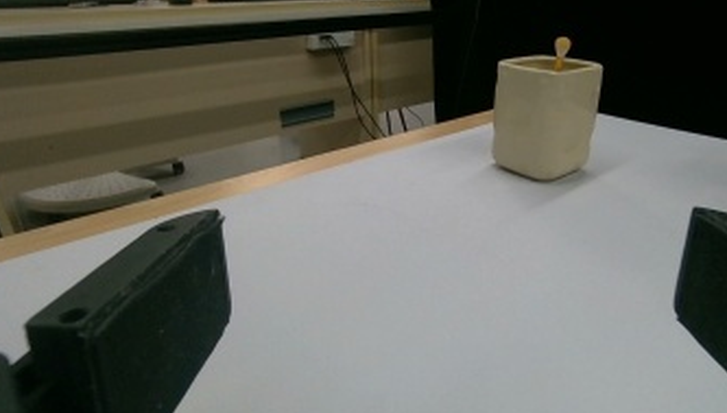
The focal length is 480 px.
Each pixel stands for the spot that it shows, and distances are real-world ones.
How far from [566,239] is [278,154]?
207.2 cm

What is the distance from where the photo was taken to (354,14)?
136.7cm

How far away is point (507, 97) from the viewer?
17.42 inches

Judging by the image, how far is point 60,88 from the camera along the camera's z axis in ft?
4.04

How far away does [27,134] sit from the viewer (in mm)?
1235

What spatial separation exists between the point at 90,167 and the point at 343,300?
1.29 m

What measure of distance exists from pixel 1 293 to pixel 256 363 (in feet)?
0.64

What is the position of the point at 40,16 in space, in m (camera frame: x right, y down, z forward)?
(-0.744, -0.440, 1.144)

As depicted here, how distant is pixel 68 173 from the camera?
1325 millimetres

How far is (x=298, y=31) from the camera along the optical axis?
1197 mm

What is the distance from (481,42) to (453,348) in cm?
134.9

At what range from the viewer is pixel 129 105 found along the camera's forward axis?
4.404ft

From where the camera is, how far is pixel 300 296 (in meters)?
0.31

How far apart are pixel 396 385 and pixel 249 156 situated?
7.146ft

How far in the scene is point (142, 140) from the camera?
1401 millimetres

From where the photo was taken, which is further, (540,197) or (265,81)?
(265,81)

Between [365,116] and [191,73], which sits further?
[365,116]

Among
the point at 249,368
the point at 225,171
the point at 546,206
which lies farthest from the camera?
the point at 225,171

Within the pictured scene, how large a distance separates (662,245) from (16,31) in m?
1.34

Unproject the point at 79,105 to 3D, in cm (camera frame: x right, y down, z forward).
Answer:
(-72.9, -26.0, 127.4)

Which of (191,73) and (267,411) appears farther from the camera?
(191,73)

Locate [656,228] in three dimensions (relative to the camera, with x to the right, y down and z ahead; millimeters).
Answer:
(235, 18, 362)

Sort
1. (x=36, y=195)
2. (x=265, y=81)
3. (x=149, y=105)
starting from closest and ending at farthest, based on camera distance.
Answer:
(x=149, y=105), (x=265, y=81), (x=36, y=195)
